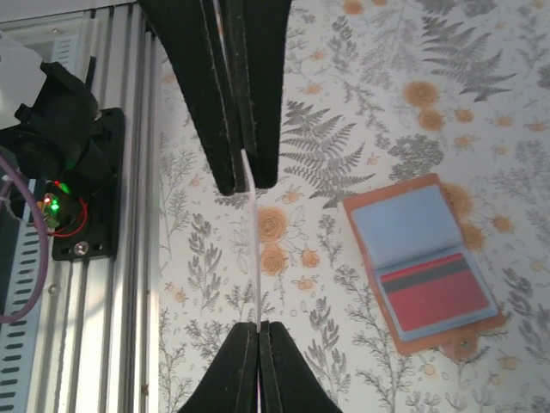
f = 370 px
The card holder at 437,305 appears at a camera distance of 336 millimeters.
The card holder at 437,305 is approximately 99 millimeters in width.
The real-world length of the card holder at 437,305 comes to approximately 171 millimeters.
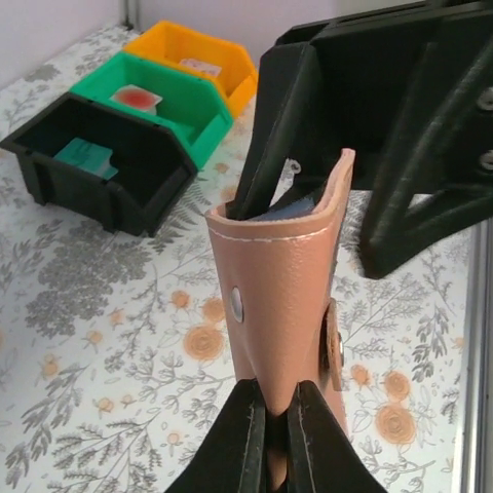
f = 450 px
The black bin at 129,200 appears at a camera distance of 464 millimeters.
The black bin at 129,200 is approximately 130 millimeters in width.
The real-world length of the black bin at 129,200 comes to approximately 189 millimeters.
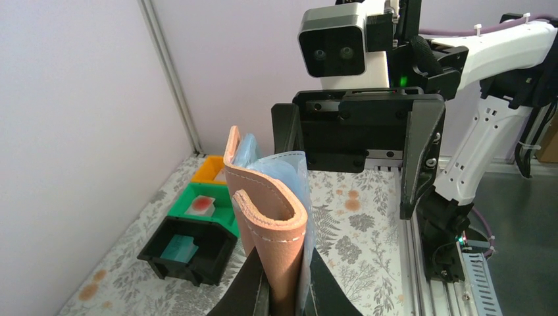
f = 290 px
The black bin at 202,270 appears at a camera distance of 586 millimeters.
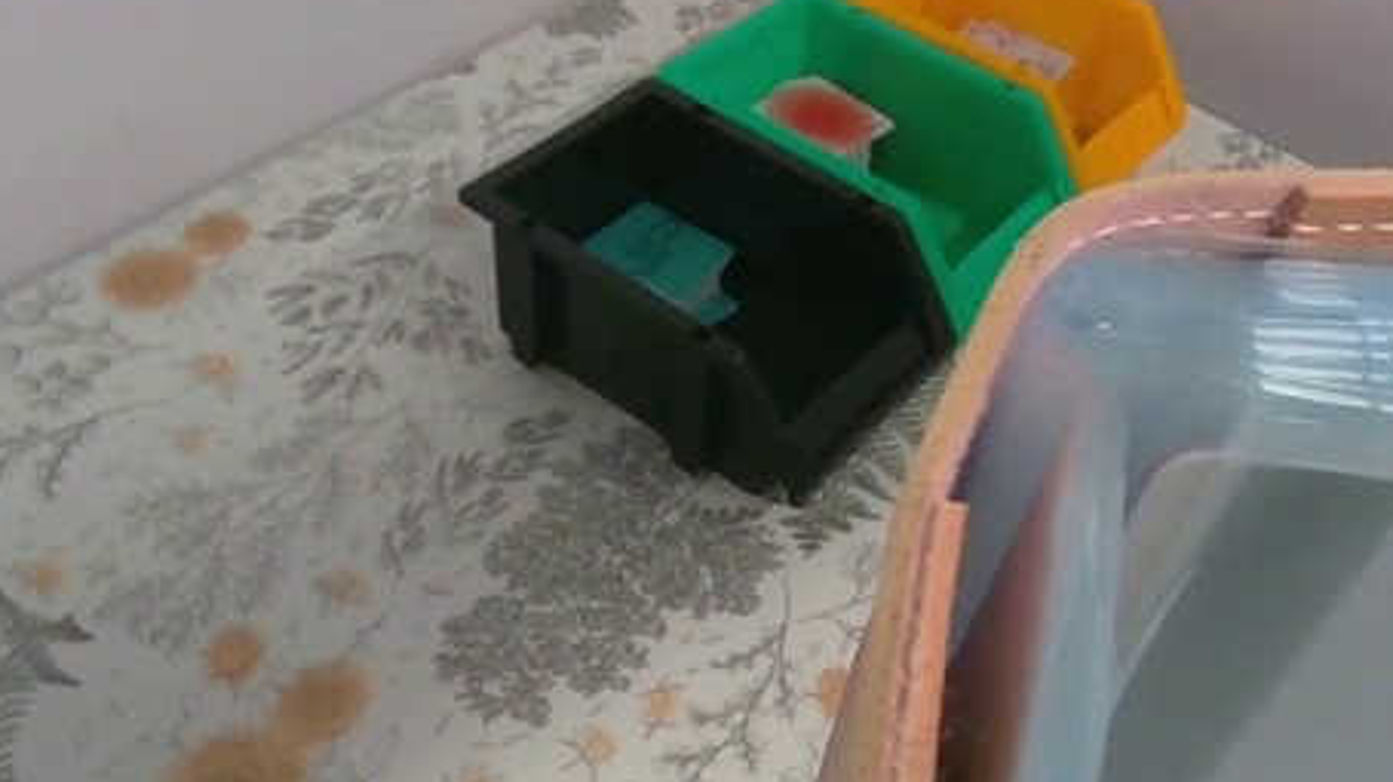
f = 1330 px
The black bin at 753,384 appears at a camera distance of 498 millimeters.
